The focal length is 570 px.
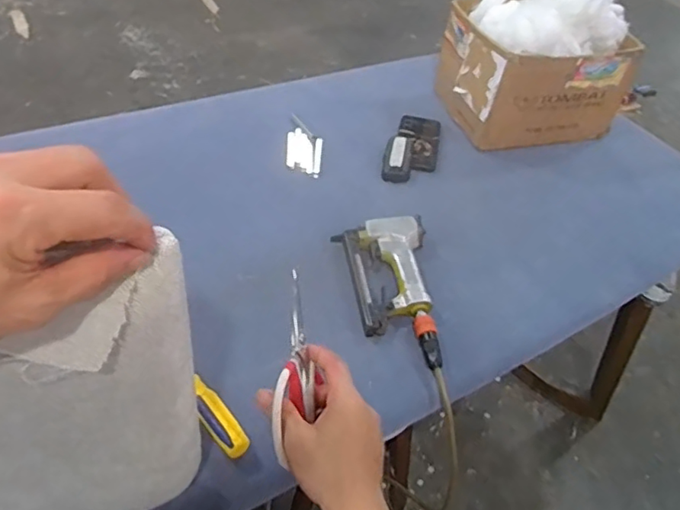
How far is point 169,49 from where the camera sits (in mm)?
2689

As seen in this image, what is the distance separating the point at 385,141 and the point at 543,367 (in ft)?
3.173

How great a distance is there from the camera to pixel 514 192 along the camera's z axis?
0.998 metres

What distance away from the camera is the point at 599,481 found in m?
1.488

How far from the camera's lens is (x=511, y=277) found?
843 millimetres

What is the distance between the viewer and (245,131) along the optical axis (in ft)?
3.463

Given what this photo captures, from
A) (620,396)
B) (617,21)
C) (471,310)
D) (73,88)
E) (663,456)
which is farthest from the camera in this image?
(73,88)

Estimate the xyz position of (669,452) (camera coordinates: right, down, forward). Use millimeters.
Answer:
(863, 516, 1479)

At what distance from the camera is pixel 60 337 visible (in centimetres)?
32.7

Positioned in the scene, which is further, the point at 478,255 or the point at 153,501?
the point at 478,255

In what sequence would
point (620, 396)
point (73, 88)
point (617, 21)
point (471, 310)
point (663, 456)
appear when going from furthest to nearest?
1. point (73, 88)
2. point (620, 396)
3. point (663, 456)
4. point (617, 21)
5. point (471, 310)

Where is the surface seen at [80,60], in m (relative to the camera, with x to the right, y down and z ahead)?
(-1.155, -0.866, 2.539)

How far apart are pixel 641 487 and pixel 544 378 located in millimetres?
347

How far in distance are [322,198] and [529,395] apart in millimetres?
985

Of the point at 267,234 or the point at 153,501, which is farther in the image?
the point at 267,234

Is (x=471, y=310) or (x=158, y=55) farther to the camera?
(x=158, y=55)

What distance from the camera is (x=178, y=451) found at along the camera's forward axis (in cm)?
49.4

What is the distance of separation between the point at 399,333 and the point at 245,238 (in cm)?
27.8

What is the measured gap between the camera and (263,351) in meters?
0.720

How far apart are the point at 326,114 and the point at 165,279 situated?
2.727 ft

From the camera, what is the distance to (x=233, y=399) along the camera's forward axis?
67.6 cm

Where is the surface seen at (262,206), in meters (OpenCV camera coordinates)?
(-0.126, -0.080, 0.927)

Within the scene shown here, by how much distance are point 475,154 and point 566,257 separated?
296 mm
